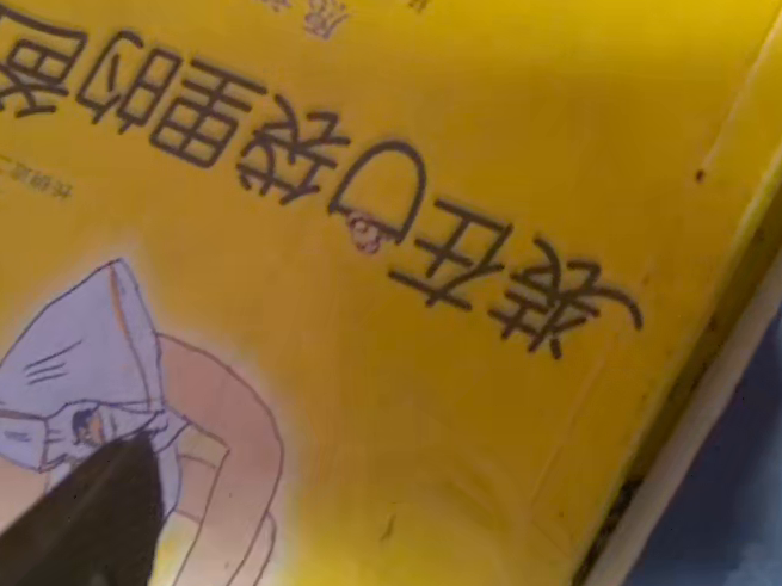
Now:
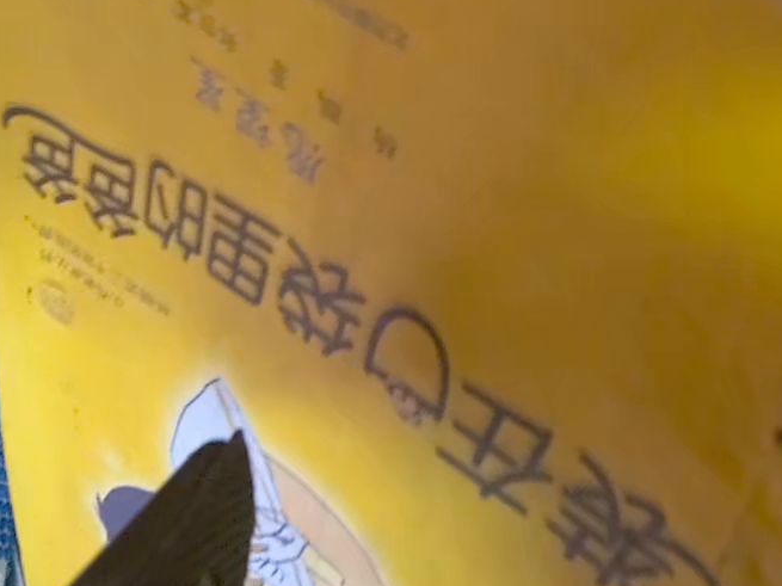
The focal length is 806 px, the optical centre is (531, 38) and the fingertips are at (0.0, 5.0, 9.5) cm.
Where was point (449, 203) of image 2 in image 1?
[463, 43]
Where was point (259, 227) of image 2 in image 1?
[241, 87]
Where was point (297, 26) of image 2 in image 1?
out of view
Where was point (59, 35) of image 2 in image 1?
out of view
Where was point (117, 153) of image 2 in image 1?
[65, 25]
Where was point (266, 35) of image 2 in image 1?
out of view
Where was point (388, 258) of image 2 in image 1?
[388, 98]
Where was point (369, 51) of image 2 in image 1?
out of view
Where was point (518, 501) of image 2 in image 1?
[464, 299]
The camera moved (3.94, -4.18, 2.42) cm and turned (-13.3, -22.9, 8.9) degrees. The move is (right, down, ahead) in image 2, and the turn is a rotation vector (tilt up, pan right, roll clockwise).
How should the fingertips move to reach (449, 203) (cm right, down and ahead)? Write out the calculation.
Match in image 1: (463, 43)
Lens distortion: small
Without the rotation = (463, 43) rotated by (13.3, 22.9, -8.9) degrees = (783, -169)
Parallax in y = -169 − 203 = -372 px
Pixels from centre = -169 − 38 = -207 px
Depth = (focal length × move down − pixels from centre × move ahead) ÷ parallax = (806 × (-4.18) − (-207) × 2.42) ÷ (-372) = (-3369.08 − (-500.94)) ÷ (-372) = -2868.14 ÷ (-372) = 7.7 cm
Right of the camera = (x − centre x) × depth ÷ focal length = (449 − 531) × 7.7 ÷ 806 = -0.8 cm
Down from the camera = (y − centre y) × depth ÷ focal length = (203 − 38) × 7.7 ÷ 806 = 1.6 cm
Offset = (right, down, depth) − fingertips = (-0.8, 1.6, 7.7) − (0.0, 5.0, 9.5) = (-0.8, -3.4, -1.8) cm
Is that point where the fingertips would close? no
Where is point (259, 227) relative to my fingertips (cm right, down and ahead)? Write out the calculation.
Match in image 1: (241, 87)
Lens distortion: small
Without the rotation = (241, 87) rotated by (13.3, 22.9, -8.9) degrees = (570, -83)
Parallax in x = 570 − 259 = 311 px
Pixels from centre = 570 − 531 = 39 px
Depth = (focal length × move right − pixels from centre × move ahead) ÷ parallax = (806 × 3.94 − 39 × 2.42) ÷ 311 = (3175.64 − 94.38) ÷ 311 = 3081.26 ÷ 311 = 9.9 cm
Right of the camera = (x − centre x) × depth ÷ focal length = (259 − 531) × 9.9 ÷ 806 = -3.3 cm
Down from the camera = (y − centre y) × depth ÷ focal length = (227 − 38) × 9.9 ÷ 806 = 2.3 cm
Offset = (right, down, depth) − fingertips = (-3.3, 2.3, 9.9) − (0.0, 5.0, 9.5) = (-3.3, -2.7, 0.4) cm
Is that point where the fingertips would close? no
